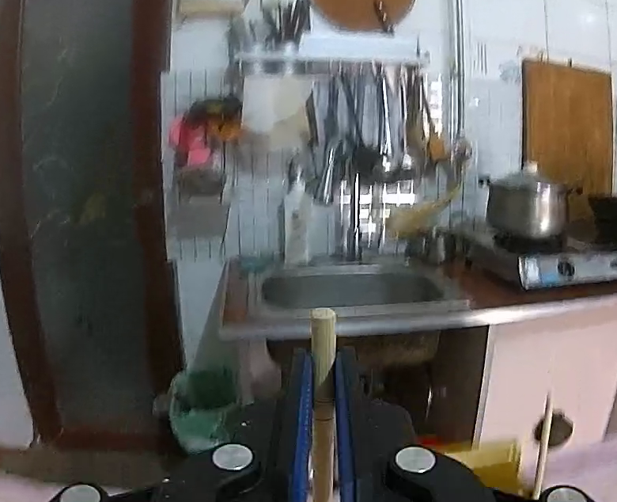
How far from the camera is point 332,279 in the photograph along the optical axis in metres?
1.319

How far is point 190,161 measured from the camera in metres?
1.434

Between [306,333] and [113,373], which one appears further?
[113,373]

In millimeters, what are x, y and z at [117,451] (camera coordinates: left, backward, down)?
(733, -1657, 766)

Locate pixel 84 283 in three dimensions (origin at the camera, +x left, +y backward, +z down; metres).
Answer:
(0.762, -1.538, 0.113)

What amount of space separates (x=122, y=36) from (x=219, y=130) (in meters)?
0.469

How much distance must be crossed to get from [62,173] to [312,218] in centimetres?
83.7

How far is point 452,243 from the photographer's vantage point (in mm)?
1514

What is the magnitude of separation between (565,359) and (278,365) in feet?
2.551

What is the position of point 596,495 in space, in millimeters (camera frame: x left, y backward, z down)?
(-316, -423, 273)

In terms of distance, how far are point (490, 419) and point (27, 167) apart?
5.276ft

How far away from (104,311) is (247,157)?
71.8cm

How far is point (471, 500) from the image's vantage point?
0.066 meters

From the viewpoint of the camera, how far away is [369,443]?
0.086 metres

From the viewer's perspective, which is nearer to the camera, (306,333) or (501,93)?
(306,333)

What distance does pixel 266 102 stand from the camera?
1308mm

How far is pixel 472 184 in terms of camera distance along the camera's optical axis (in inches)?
61.81

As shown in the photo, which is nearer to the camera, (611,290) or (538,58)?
(611,290)

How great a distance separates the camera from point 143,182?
1.483 metres

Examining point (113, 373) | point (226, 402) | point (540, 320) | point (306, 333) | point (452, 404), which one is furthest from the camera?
point (113, 373)

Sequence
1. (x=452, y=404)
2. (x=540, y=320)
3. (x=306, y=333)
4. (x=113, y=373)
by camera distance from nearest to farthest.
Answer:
1. (x=306, y=333)
2. (x=540, y=320)
3. (x=452, y=404)
4. (x=113, y=373)

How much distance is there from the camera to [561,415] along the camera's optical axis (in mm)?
1251

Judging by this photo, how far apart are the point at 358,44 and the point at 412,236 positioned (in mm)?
633
